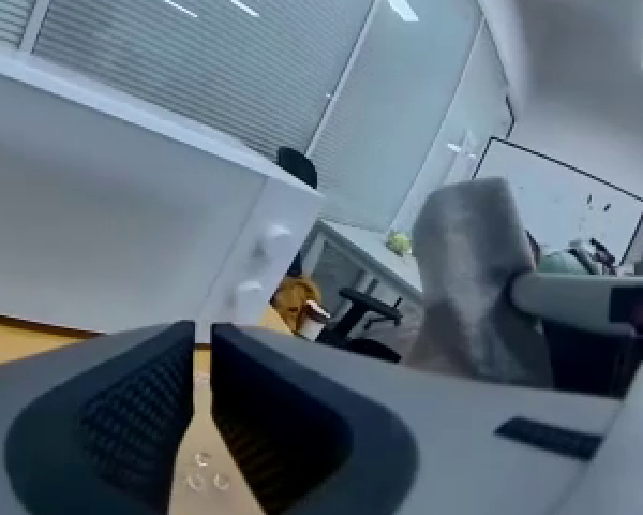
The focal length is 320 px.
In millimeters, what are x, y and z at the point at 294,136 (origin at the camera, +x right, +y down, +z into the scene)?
(-88, -471, 1229)

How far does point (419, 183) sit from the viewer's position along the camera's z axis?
2207 millimetres

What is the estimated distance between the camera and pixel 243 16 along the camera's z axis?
80.0 centimetres

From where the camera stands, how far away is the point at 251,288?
15.36 inches

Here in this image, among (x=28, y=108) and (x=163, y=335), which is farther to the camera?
(x=28, y=108)

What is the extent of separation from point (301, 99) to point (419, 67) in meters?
0.85

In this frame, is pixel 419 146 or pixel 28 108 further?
pixel 419 146

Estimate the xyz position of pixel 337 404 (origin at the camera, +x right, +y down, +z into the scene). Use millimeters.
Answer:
(5, 33, 75)

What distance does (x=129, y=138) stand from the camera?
22.1 centimetres

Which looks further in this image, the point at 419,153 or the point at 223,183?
the point at 419,153

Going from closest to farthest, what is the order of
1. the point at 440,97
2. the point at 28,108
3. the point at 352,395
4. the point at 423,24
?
the point at 352,395 → the point at 28,108 → the point at 423,24 → the point at 440,97

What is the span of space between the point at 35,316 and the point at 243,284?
0.24 metres

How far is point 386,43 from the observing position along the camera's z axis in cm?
132.9

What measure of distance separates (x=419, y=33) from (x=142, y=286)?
177.1 cm

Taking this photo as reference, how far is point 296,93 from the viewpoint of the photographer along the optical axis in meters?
1.12

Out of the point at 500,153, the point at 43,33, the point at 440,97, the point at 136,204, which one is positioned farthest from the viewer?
the point at 500,153

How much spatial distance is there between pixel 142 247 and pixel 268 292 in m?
0.18

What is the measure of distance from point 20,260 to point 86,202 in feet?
0.29

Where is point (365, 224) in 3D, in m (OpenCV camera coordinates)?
(0.258, -0.189, 1.978)

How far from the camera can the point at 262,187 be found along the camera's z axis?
336 mm

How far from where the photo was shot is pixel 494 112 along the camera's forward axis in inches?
107.24

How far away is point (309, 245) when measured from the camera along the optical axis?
167.6 cm

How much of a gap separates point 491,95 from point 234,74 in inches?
97.43
